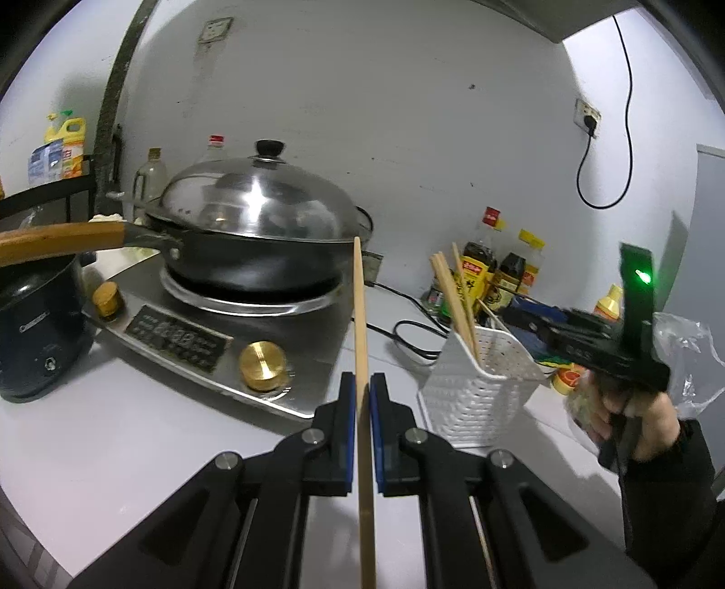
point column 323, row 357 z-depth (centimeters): 26.2
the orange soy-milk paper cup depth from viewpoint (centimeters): Can't see any orange soy-milk paper cup.
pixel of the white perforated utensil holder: column 480, row 399
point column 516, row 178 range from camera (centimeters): 52.3
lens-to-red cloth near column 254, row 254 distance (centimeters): Red cloth not found.
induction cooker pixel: column 218, row 326
